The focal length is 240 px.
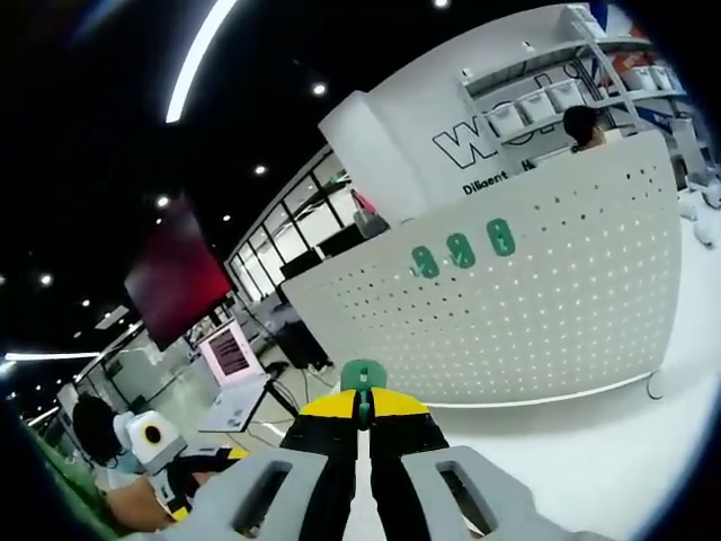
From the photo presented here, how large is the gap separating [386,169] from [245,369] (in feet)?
7.804

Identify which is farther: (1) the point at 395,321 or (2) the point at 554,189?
(1) the point at 395,321

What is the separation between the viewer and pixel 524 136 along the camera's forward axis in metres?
1.663

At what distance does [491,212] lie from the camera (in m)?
0.224

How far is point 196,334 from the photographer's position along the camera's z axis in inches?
140.77

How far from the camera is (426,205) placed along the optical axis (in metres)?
2.414

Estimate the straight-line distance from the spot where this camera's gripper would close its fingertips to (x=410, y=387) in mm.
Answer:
381

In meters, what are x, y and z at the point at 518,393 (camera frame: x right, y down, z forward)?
(0.269, 0.201, 0.315)

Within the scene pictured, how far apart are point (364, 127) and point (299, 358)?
278.8 centimetres

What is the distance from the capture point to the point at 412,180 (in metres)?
2.353

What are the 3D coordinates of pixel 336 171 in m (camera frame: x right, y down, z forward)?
(-0.450, -1.720, 3.543)

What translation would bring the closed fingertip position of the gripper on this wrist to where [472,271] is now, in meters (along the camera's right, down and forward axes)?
(0.121, -0.065, 0.143)

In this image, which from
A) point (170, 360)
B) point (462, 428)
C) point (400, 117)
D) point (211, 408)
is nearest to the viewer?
point (462, 428)

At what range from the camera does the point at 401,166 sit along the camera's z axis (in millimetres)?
2332

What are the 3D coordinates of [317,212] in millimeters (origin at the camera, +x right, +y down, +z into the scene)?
(-859, -1209, 4166)

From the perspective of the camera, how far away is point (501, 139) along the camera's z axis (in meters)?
1.441

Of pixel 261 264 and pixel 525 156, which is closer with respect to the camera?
pixel 525 156

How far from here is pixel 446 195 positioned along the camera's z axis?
8.126ft

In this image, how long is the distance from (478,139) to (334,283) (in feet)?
8.073

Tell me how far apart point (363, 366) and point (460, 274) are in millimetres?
206

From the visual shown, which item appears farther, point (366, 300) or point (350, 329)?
point (350, 329)

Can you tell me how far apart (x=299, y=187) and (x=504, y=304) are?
4.428m

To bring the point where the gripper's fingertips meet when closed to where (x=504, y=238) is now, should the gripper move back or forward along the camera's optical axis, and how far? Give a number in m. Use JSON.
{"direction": "forward", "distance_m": 0.102}

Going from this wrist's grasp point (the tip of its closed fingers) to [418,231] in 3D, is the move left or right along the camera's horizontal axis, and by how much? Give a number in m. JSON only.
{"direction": "right", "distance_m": 0.055}

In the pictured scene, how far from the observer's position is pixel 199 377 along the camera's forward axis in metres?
3.438

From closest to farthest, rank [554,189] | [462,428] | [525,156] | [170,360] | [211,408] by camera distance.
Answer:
[554,189]
[462,428]
[211,408]
[525,156]
[170,360]

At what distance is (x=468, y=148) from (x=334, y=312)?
2452 mm
